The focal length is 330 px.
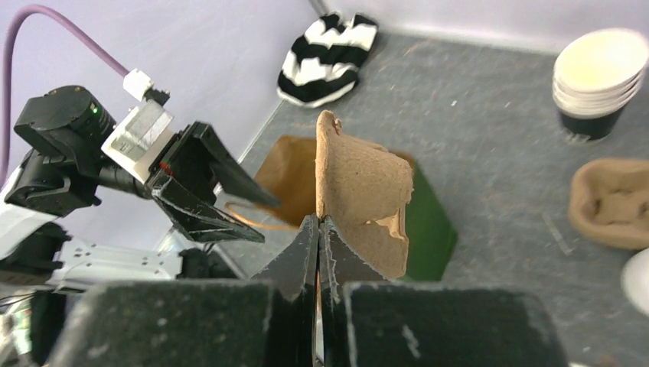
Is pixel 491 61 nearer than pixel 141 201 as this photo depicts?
Yes

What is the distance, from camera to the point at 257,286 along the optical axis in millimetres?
33

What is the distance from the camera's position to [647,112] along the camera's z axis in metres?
0.496

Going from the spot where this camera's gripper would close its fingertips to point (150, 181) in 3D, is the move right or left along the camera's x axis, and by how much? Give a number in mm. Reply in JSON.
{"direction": "left", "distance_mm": 154}

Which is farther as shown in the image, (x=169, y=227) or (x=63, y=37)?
(x=169, y=227)

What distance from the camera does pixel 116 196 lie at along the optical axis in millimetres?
837

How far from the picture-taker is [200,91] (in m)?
0.870

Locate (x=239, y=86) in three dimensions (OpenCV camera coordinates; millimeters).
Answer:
(-238, -278, 937)

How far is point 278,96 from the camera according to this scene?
100.7 centimetres

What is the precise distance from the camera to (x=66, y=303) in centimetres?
90.0

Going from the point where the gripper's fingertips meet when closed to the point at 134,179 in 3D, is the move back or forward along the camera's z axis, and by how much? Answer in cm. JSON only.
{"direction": "forward", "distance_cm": 18.2}

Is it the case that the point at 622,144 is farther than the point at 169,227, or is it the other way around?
the point at 169,227

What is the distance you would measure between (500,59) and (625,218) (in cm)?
37.8

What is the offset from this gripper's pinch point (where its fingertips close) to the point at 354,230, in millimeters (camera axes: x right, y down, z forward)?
(17, 5, 6)

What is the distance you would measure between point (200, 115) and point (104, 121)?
0.609 meters

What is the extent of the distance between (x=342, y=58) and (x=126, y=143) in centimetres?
65.7

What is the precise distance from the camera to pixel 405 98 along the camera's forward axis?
740 millimetres

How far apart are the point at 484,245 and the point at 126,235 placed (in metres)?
0.877

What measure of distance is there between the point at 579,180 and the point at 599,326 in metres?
0.189

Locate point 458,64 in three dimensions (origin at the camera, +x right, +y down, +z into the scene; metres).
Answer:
(0.291, -0.259, 0.708)

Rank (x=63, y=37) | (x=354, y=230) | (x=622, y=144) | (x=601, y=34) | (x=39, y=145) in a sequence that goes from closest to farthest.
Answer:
(x=354, y=230)
(x=39, y=145)
(x=601, y=34)
(x=622, y=144)
(x=63, y=37)

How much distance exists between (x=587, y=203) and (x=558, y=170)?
0.107 m

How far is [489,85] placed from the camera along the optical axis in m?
0.648

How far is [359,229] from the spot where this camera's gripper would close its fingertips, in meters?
0.021

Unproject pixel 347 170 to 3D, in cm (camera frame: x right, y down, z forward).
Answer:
(1.1, -0.6, 15.0)

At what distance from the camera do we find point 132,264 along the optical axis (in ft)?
1.964

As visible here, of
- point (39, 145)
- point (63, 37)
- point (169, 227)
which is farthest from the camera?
point (169, 227)
